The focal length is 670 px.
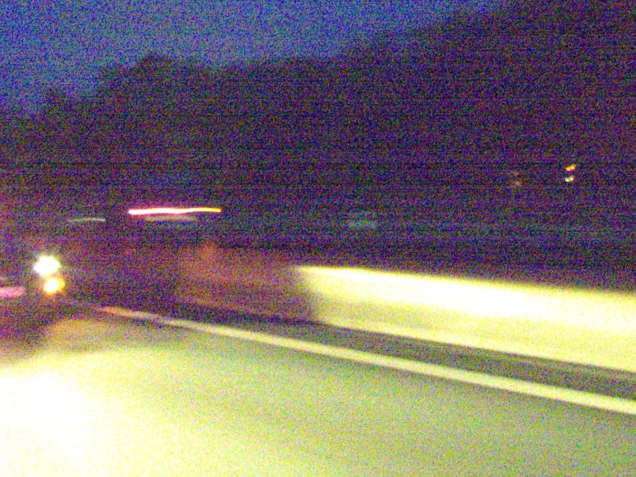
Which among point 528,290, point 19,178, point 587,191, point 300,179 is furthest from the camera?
point 19,178

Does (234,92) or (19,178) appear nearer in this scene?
(234,92)

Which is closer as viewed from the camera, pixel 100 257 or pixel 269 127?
pixel 100 257

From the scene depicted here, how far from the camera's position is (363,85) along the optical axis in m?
38.3

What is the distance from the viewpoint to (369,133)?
3753cm

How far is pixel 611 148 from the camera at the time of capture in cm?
2747

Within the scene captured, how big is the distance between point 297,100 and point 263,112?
2.25 m

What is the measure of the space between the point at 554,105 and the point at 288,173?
1722 centimetres

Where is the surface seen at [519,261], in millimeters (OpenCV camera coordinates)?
(2123, 233, 7056)

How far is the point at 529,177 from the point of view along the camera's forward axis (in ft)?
105

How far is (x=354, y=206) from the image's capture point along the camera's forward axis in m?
37.6

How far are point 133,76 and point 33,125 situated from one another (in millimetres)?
11765

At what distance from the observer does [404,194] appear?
119 feet

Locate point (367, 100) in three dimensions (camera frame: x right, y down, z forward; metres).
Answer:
(2.88, -7.74, 38.53)

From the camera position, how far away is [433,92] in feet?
136

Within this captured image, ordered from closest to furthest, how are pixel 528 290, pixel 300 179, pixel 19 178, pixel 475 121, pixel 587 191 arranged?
pixel 528 290 → pixel 587 191 → pixel 475 121 → pixel 300 179 → pixel 19 178

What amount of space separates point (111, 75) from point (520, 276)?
73.3 metres

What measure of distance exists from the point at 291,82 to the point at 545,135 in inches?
645

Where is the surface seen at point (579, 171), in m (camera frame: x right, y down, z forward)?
(11.70, -2.90, 29.71)

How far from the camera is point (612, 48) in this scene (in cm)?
2947

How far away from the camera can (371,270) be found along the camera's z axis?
8.08m

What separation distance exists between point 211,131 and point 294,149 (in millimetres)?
11289

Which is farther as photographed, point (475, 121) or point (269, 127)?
point (269, 127)
